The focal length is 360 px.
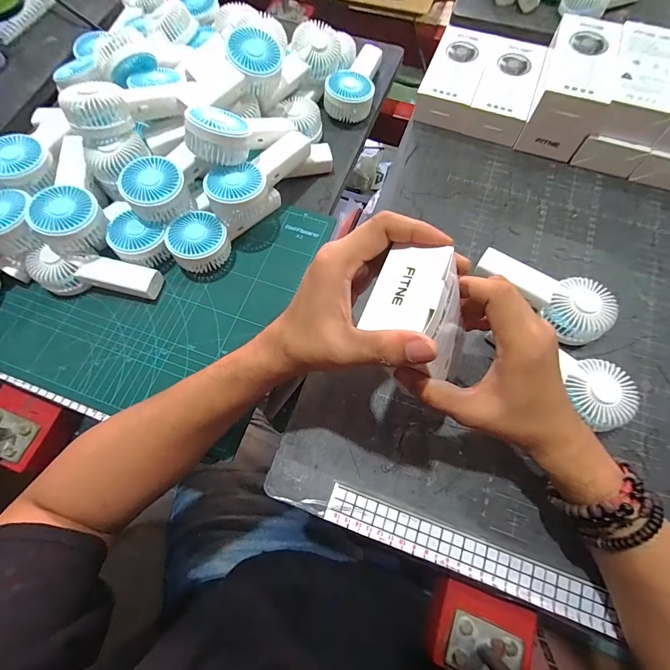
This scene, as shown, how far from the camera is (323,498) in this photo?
1.091 feet

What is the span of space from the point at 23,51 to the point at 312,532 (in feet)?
2.824

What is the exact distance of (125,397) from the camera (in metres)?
0.369

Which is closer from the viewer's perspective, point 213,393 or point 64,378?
point 213,393

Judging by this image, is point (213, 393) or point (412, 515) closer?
point (213, 393)

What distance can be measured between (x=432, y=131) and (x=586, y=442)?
0.427m

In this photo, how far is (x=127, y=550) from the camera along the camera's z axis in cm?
46.9

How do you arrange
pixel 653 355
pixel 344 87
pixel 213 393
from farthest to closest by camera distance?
pixel 344 87 > pixel 653 355 > pixel 213 393

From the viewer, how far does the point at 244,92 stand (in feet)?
1.373

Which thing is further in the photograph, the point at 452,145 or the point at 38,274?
the point at 452,145

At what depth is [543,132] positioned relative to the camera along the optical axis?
0.441m

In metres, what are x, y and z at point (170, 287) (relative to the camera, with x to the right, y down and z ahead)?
(-0.187, -0.054, 0.412)

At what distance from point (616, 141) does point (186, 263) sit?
0.524m

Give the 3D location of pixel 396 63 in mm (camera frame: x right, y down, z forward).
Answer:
(94, -413, 552)

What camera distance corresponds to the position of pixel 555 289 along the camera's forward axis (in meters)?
0.371

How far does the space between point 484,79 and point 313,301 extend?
0.438 m

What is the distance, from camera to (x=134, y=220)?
0.396 meters

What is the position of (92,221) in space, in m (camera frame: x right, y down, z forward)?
(-0.249, -0.116, 0.371)

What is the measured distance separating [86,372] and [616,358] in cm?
55.1

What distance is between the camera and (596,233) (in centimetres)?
43.2

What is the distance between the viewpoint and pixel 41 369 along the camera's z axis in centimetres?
38.4

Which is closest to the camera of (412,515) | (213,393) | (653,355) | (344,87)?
(213,393)

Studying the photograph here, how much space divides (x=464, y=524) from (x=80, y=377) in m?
0.404
